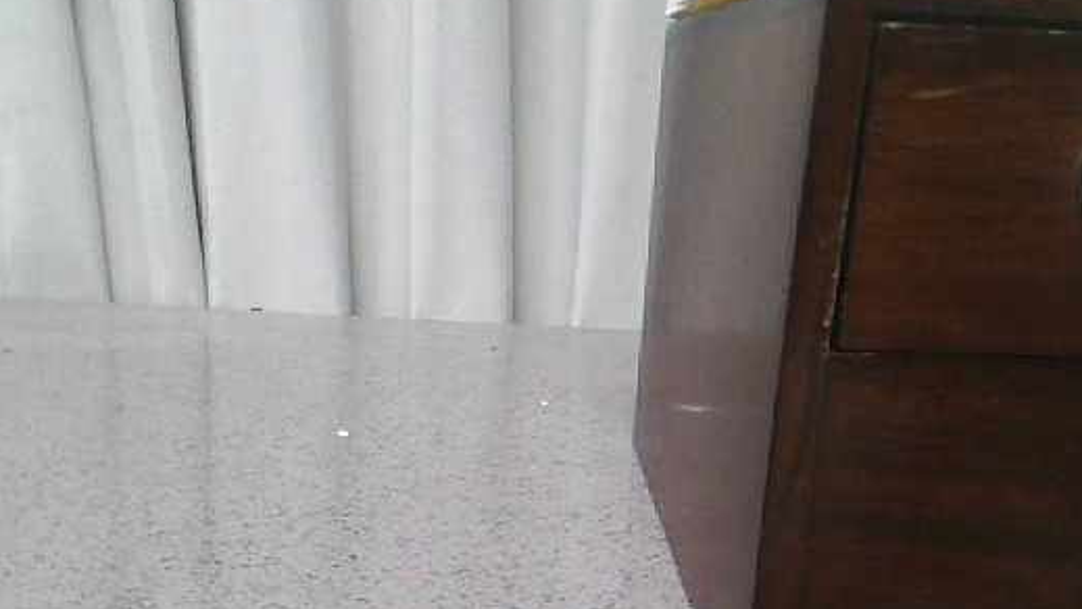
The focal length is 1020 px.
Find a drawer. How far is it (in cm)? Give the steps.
Location: (974, 253)
Edges: (1032, 355), (1043, 28)
Span in the image = sqrt((1043 - 1032)^2 + (355 - 28)^2) = 327 px
Physical span ≈ 7.9 cm
Depth = focal length * physical span / span in the image = 1020 * 7.9 / 327 = 24.6 cm
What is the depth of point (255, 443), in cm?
50.5
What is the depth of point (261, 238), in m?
0.742
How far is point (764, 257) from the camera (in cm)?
28.4
